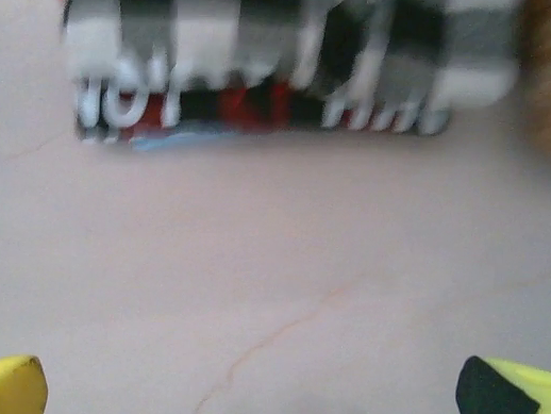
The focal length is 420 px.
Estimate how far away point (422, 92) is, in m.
0.24
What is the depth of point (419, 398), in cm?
23.7
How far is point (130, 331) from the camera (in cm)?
27.3
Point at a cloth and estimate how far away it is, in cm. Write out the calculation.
Location: (176, 52)
Edges: (68, 56), (514, 56)
Apparent size = 514 − 68 = 446 px
Actual size ≈ 26.6 cm
Distance from the camera = focal length × actual size / apparent size = 420 × 26.6 / 446 = 25.0 cm
